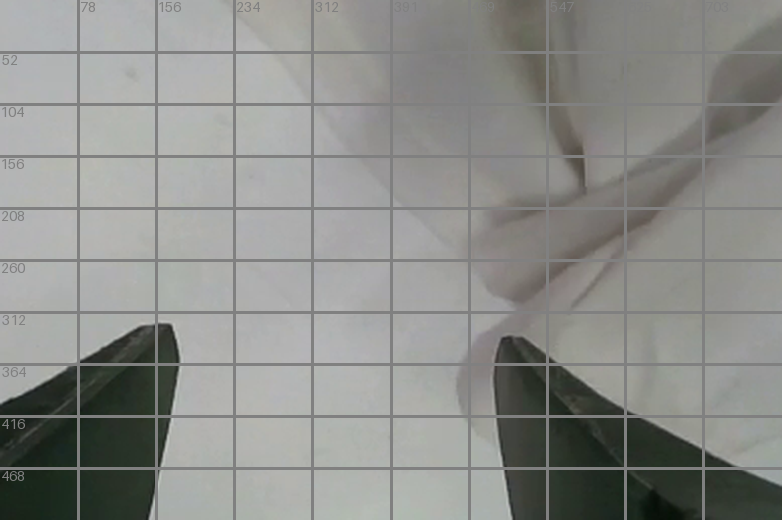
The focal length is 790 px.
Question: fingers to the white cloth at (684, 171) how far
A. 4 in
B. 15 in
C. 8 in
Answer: A.

